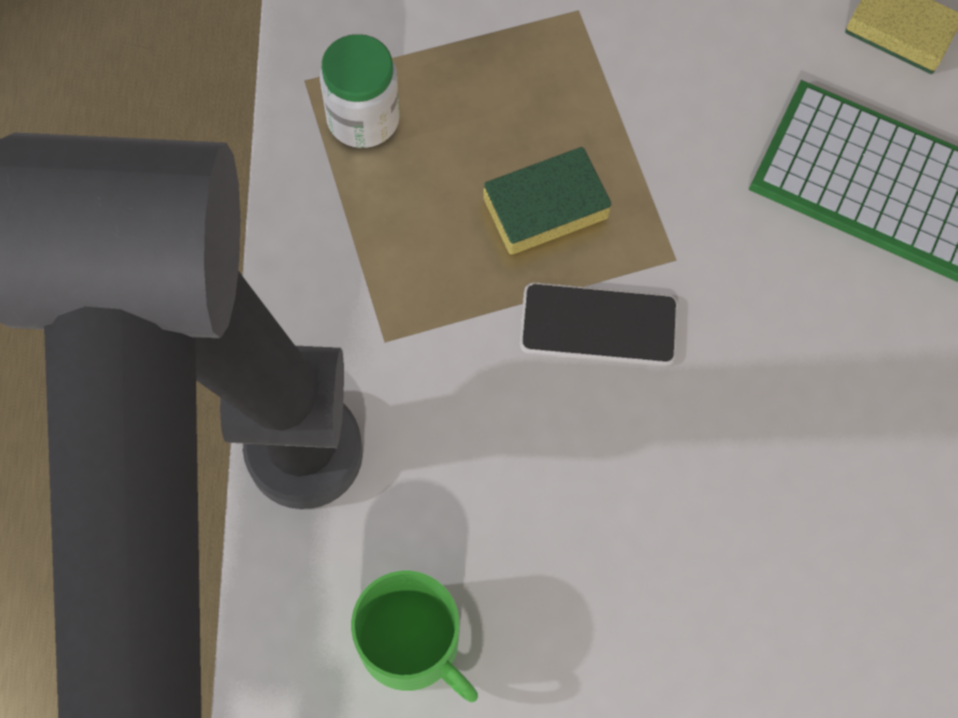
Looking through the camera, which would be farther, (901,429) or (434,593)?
(901,429)

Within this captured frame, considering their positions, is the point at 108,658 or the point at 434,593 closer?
the point at 108,658

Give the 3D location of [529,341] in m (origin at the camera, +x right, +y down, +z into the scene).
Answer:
(0.046, -0.016, 1.249)

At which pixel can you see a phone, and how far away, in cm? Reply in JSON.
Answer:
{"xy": [599, 324], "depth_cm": 125.6}

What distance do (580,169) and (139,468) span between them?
2.651 ft

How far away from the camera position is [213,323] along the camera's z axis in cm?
54.0

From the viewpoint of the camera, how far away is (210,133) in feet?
7.06

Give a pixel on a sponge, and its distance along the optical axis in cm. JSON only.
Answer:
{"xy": [546, 200], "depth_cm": 127.3}

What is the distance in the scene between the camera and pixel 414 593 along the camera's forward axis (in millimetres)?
1174

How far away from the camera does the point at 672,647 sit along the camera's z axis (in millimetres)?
1167

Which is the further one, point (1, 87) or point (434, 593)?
point (1, 87)

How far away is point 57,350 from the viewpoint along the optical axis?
0.54 metres

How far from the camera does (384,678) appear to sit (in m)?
1.09

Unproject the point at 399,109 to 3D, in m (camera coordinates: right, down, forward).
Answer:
(-0.077, -0.240, 1.319)

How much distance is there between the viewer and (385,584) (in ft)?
3.68

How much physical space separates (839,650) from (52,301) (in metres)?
0.84

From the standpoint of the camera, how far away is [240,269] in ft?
6.81

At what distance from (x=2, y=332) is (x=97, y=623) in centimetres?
158.9

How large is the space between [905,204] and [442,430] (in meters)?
0.49
